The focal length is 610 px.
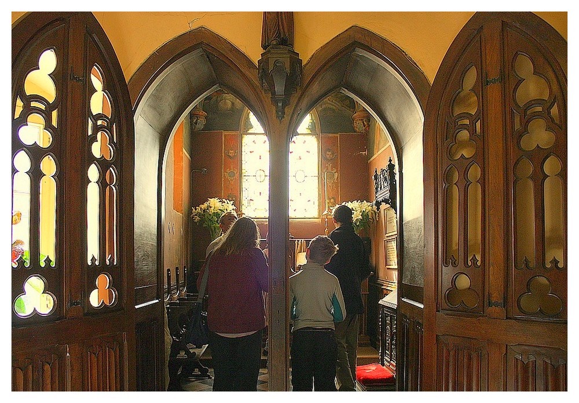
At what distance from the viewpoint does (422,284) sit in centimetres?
419

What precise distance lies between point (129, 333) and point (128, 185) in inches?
35.7

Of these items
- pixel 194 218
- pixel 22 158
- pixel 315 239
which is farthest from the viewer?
pixel 194 218

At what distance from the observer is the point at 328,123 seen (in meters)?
10.9

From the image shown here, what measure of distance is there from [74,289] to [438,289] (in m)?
2.09

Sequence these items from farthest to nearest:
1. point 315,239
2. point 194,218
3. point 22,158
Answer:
1. point 194,218
2. point 315,239
3. point 22,158

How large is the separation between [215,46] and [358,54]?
98cm

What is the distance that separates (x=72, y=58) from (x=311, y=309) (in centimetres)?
210

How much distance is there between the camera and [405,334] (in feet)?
14.9

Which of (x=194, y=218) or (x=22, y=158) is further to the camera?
(x=194, y=218)

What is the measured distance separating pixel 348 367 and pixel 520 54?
270 centimetres

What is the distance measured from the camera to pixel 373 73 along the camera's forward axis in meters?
4.40

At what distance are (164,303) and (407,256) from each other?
6.32 feet

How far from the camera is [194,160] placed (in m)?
10.6

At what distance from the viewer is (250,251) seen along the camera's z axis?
388 centimetres

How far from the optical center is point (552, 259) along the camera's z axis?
11.0 ft

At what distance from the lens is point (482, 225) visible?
351 cm

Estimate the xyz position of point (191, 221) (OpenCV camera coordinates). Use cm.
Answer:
(-163, 34, 1027)

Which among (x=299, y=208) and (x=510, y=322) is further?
(x=299, y=208)

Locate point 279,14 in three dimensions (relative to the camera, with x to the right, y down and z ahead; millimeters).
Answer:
(-62, -1151, 3773)

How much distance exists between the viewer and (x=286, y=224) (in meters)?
3.96

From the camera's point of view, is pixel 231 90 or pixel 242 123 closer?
pixel 231 90

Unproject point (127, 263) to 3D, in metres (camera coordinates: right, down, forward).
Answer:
(-0.99, 0.38, 3.74)
